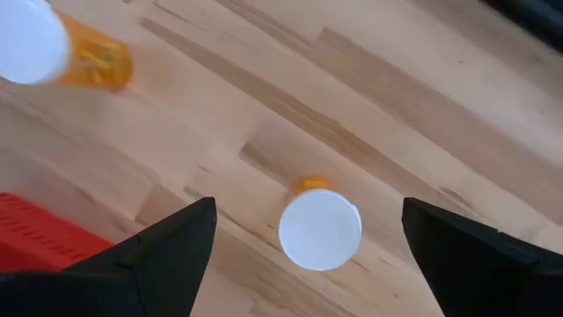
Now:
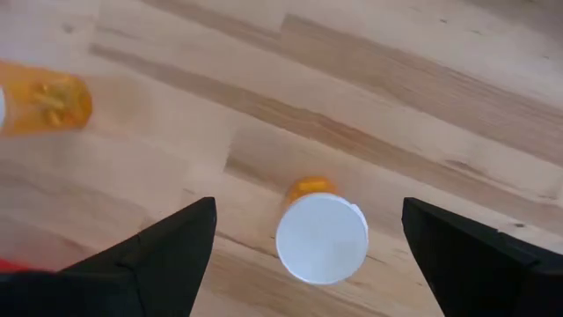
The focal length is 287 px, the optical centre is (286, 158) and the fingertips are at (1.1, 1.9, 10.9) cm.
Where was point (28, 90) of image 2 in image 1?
[79, 46]
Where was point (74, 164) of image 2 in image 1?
[102, 122]
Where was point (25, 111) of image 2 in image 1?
[76, 65]
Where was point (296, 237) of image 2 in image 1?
[298, 225]
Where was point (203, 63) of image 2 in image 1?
[241, 55]
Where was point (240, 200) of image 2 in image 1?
[248, 185]
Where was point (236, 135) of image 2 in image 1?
[256, 125]
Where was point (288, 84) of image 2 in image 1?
[313, 90]
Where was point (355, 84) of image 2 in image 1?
[373, 101]
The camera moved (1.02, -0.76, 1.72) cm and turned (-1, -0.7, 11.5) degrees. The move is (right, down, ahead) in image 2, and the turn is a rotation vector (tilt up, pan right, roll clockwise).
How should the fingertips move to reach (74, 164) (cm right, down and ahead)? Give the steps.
Match in image 1: (102, 122)
Lens distortion: small
Corrected for the turn = (102, 122) rotated by (1, 0.7, -11.5) degrees = (103, 154)
Parallax in x = 103 - 74 = 29 px
Pixels from centre = 103 - 286 = -183 px
Depth = (focal length * move right - pixels from centre * move ahead) / parallax = (287 * 1.02 - (-183) * 1.72) / 29 = (292.74 - (-314.76)) / 29 = 607.5 / 29 = 20.9 cm
Right of the camera ≈ -15.7 cm
Down from the camera ≈ 0.4 cm
From the fingertips = (right, down, depth) - fingertips = (-15.7, 0.4, 20.9) - (1.1, 1.9, 10.9) = (-16.8, -1.5, 10.0) cm
If I closed now, would that point be between the fingertips? no
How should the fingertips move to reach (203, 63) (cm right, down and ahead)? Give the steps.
Match in image 1: (241, 55)
Lens distortion: small
Corrected for the turn = (241, 55) rotated by (1, 0.7, -11.5) degrees = (224, 60)
Parallax in x = 224 - 203 = 21 px
Pixels from centre = 224 - 286 = -62 px
Depth = (focal length * move right - pixels from centre * move ahead) / parallax = (287 * 1.02 - (-62) * 1.72) / 21 = (292.74 - (-106.64)) / 21 = 399.38 / 21 = 19.0 cm
Right of the camera = (x - centre x) * depth / focal length = (203 - 286) * 19.0 / 287 = -5.5 cm
Down from the camera = (y - centre y) * depth / focal length = (63 - 158) * 19.0 / 287 = -6.3 cm
From the fingertips = (right, down, depth) - fingertips = (-5.5, -6.3, 19.0) - (1.1, 1.9, 10.9) = (-6.6, -8.2, 8.1) cm
If I closed now, would that point be between the fingertips? no
